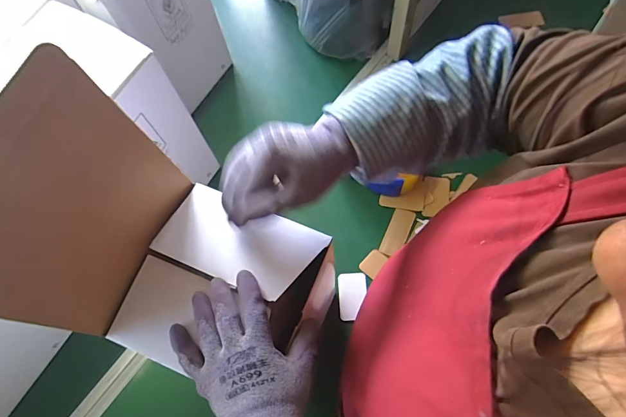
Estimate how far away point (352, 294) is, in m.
0.68
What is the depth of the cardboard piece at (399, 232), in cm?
71.6
